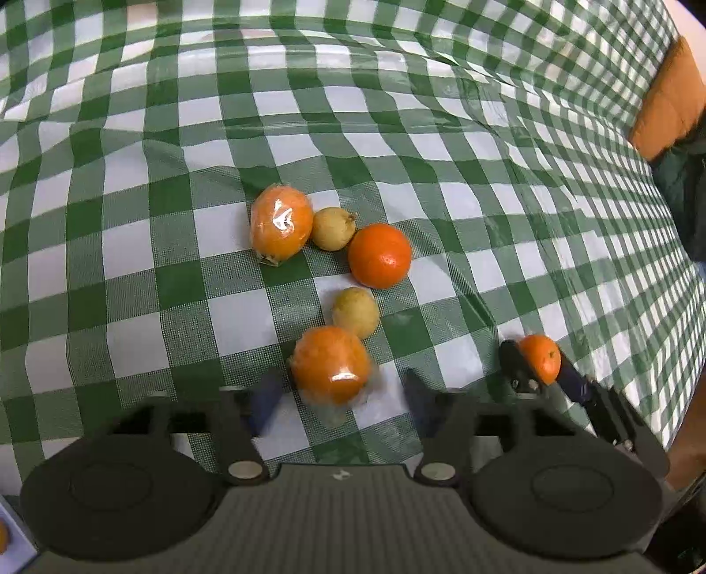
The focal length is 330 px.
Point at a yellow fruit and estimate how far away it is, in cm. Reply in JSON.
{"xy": [355, 311], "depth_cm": 17.1}
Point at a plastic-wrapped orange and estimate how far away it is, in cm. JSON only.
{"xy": [331, 365], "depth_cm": 13.3}
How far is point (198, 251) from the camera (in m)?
0.172
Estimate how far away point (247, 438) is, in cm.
7.1
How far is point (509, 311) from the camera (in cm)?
22.5
